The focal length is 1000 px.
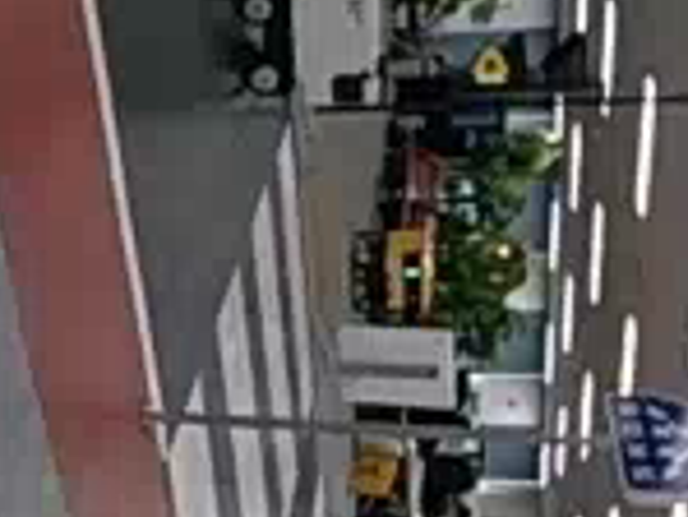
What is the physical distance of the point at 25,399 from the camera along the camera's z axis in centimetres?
248.1

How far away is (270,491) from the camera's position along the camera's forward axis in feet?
19.60

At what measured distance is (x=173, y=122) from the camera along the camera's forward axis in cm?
393.3

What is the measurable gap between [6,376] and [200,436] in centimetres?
207.9

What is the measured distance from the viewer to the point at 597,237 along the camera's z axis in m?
11.34

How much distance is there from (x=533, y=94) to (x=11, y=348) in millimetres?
4656

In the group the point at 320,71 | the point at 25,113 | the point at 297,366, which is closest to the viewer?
the point at 25,113

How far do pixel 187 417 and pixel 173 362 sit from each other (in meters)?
0.49

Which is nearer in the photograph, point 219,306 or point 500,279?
point 219,306

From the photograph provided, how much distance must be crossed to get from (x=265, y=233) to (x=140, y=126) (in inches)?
95.03

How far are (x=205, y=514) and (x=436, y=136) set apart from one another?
33.905ft

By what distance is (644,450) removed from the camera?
326.0cm

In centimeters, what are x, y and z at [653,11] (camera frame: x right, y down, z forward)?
(244.7, -202.6, 867.8)

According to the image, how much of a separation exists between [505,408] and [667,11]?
853.8cm

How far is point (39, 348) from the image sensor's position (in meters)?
2.57

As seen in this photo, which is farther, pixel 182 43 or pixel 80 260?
pixel 182 43

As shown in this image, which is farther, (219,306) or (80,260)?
(219,306)

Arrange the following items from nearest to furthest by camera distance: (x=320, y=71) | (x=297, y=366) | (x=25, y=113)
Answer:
1. (x=25, y=113)
2. (x=320, y=71)
3. (x=297, y=366)

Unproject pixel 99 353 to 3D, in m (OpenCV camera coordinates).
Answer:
(-0.766, 0.297, 3.055)

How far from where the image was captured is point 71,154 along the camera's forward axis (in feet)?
9.18

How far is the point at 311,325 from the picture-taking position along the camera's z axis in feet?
24.75

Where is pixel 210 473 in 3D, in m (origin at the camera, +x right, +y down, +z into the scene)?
(-0.616, 0.964, 4.513)

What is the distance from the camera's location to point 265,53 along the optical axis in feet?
17.74
